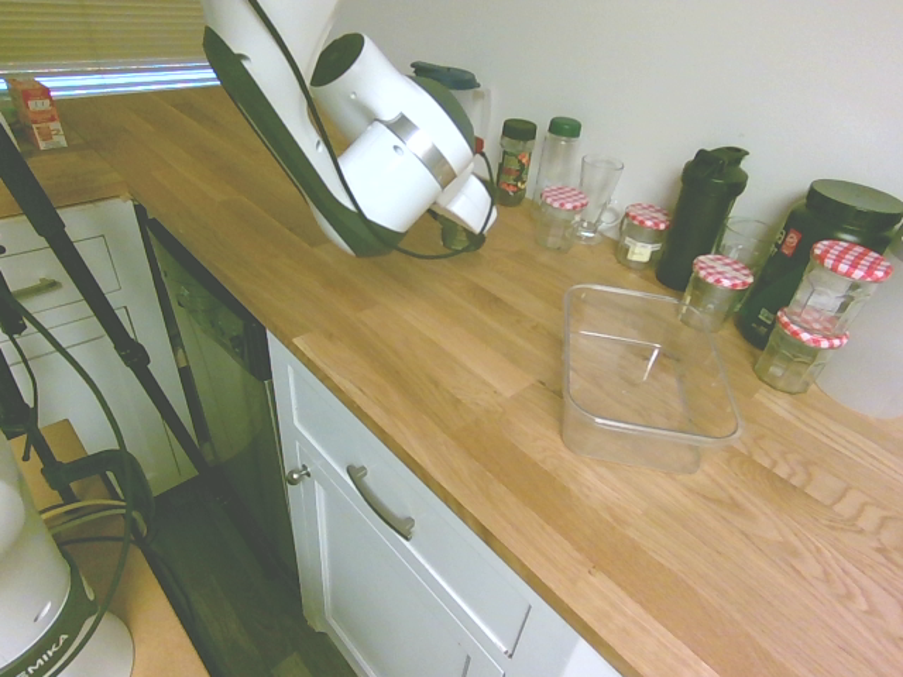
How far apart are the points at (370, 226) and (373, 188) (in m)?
0.034
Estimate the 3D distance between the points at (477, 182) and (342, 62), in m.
0.198
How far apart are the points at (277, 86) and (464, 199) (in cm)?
29.1
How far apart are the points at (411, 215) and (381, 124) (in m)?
0.087
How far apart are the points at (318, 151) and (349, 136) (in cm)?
14.7
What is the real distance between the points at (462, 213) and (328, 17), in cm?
30.3
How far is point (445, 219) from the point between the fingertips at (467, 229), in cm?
3.7
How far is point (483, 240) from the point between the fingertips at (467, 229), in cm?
4.1
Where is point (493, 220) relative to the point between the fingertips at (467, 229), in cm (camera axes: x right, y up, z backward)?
2.7, -1.8, 14.6
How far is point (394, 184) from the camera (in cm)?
50.6
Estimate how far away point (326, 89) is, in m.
0.517
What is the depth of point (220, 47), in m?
0.364
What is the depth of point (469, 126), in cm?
51.3
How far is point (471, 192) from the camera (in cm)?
63.8
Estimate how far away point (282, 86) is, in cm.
38.2
